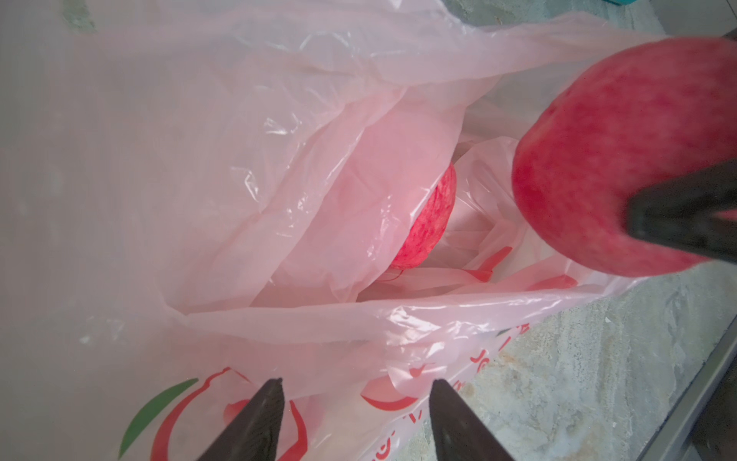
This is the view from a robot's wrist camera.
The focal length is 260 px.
Give the depth of pixel (622, 128) relative to the camera. -> Around 0.089 meters
Looking at this photo, what's the depth of pixel (595, 231)? -> Around 0.102 meters
Determine the distance from pixel (595, 231) to pixel (532, 408). -> Around 0.161 meters
How far from the camera would you say pixel (407, 220) is? -> Around 0.113 meters
